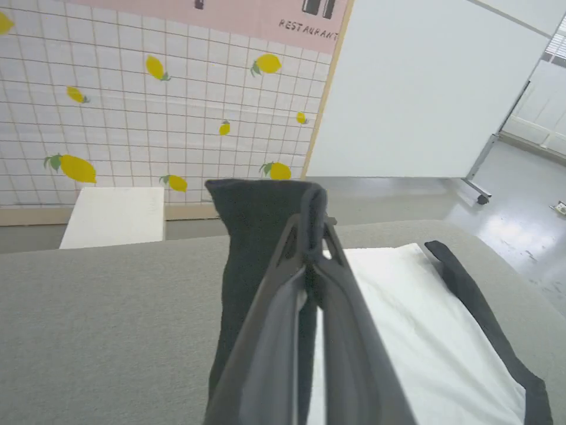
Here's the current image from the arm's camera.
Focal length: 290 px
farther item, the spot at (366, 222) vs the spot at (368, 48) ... the spot at (366, 222)
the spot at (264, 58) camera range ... 77.0cm
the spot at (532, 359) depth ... 42.7cm
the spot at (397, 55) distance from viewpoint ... 104.5cm
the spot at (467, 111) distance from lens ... 133.6cm
